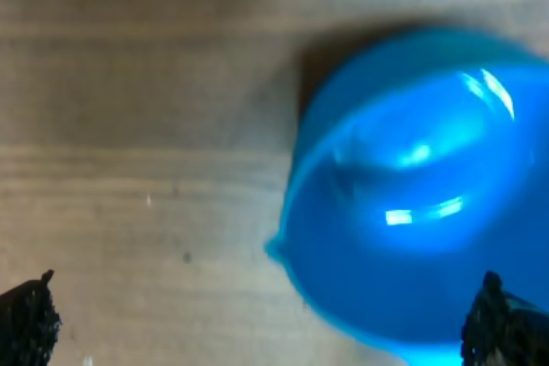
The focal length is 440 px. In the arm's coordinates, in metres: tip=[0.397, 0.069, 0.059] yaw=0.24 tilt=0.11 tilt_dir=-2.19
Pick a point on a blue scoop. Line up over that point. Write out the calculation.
Blue scoop: at (478, 164)
Where the gripper would land: (271, 255)
Gap right in the image: about 0.061 m
Gap up in the image: about 0.006 m
Image right, in the arm's axes = (cos(yaw), sin(yaw)) = (cos(0.24), sin(0.24)) = (0.971, 0.238)
Image up, in the arm's axes = (-sin(yaw), cos(yaw)) = (-0.238, 0.971)
Move = gap right * image right + gap up * image up = 0.061 * (0.971, 0.238) + 0.006 * (-0.238, 0.971) = (0.058, 0.020) m
New position = tip + move = (0.397, 0.069) + (0.058, 0.020) = (0.455, 0.089) m
Distance to move = sqrt(0.058^2 + 0.020^2) = 0.061 m
Lined up before the move (within 0.02 m)? 0.061 >= 0.02, so no
